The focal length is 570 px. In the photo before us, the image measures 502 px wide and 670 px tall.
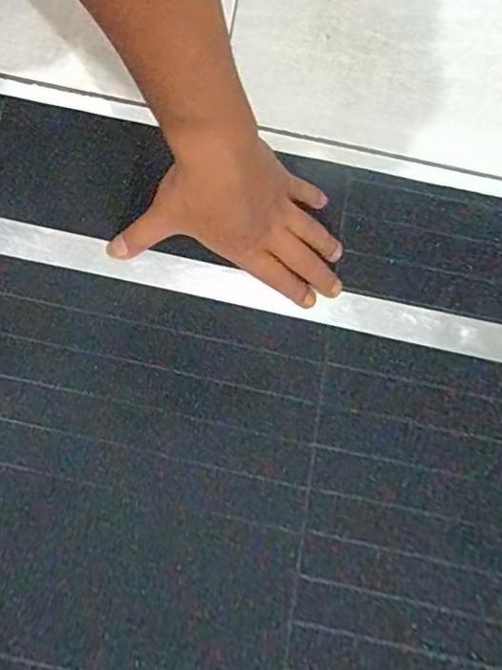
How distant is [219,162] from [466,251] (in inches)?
9.72

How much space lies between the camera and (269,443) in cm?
48.4

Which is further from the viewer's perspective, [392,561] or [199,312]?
[392,561]

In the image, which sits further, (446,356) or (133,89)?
(446,356)

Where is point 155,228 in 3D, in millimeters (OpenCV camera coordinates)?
(-69, -74, 399)

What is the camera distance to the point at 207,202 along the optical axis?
0.364 m

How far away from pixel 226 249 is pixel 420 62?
25.1 centimetres

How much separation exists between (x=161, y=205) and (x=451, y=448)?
0.282 m

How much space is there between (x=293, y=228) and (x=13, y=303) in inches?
8.56

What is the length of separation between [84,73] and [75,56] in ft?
0.055

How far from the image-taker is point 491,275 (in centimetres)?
50.7

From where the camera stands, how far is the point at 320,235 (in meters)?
0.446

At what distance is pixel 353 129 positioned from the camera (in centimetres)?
47.3

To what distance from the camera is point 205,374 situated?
18.33 inches

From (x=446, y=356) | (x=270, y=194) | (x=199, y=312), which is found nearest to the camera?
(x=270, y=194)

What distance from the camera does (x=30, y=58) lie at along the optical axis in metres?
0.401

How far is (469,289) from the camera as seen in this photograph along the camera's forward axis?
503 millimetres

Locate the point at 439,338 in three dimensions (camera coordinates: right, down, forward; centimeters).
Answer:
(13.7, -0.6, 50.1)

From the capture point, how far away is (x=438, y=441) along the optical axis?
501 millimetres

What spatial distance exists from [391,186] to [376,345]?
0.125 meters

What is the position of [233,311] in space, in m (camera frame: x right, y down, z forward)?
(-0.017, -0.021, 0.460)

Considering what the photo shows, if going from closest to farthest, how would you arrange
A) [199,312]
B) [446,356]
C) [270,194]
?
1. [270,194]
2. [199,312]
3. [446,356]
